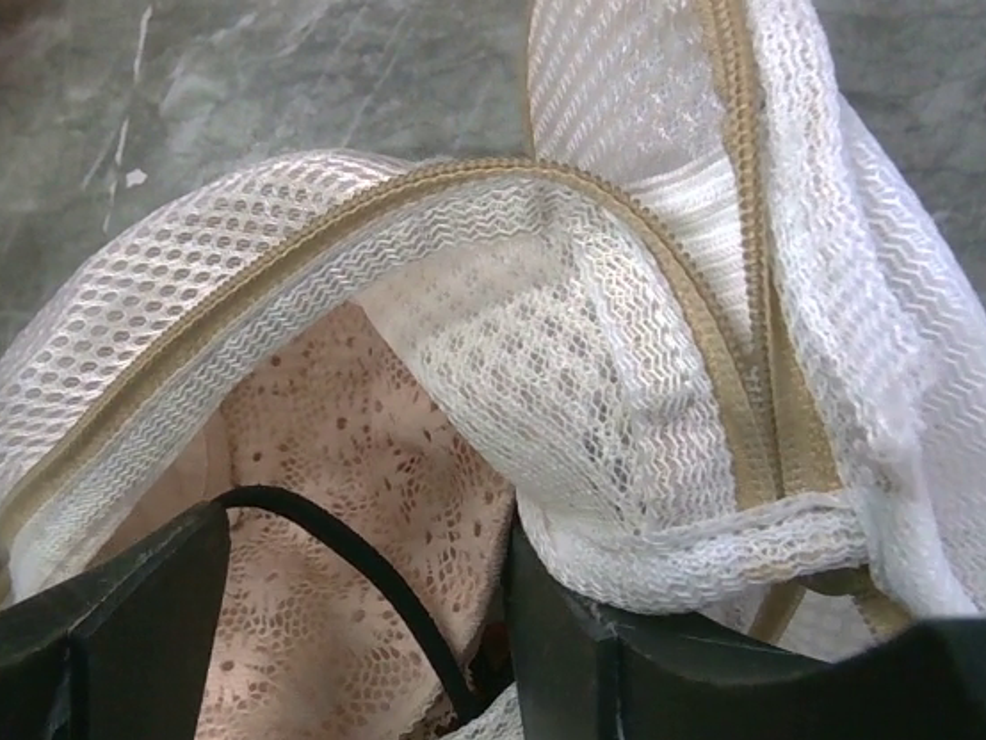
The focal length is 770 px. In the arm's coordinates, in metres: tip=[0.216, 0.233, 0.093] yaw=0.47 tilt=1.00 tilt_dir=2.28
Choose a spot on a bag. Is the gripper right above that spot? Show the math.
Bag: pixel (643, 324)
Going straight down, the gripper lands at: (375, 519)
Offset right in the image ≈ 0.054 m
Offset up in the image ≈ 0.026 m
Image right, in the arm's axes = (cos(yaw), sin(yaw)) = (cos(0.47), sin(0.47)) = (0.892, 0.453)
Image up, in the arm's axes = (-sin(yaw), cos(yaw)) = (-0.453, 0.892)
Move = offset right × image right + offset up × image up = 0.054 × (0.892, 0.453) + 0.026 × (-0.453, 0.892) = (0.036, 0.048) m
Goal = tip + move = (0.216, 0.233) + (0.036, 0.048) = (0.252, 0.281) m
Distance to move = √(0.036² + 0.048²) = 0.060 m
Lined up (within 0.02 m)? 0.060 ≥ 0.02, so no
